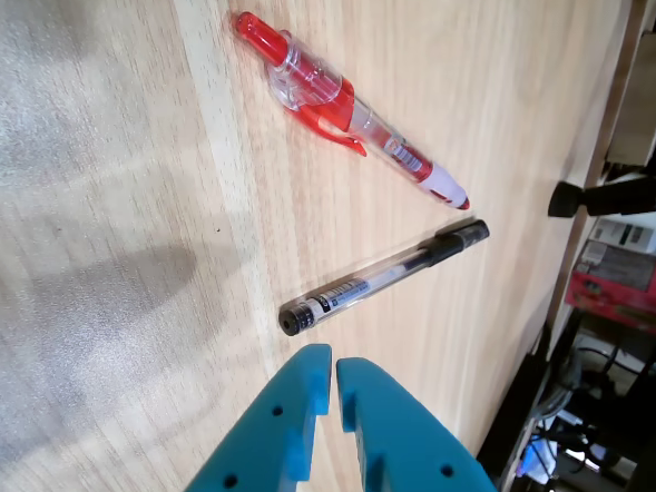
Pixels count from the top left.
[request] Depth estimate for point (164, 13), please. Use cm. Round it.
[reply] 10 cm
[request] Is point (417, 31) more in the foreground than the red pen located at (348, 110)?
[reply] No
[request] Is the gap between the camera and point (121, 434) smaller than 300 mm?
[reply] Yes
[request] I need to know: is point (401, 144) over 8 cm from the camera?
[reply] Yes
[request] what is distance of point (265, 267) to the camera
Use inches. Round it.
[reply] 6 in
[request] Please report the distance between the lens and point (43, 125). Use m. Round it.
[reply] 0.08 m
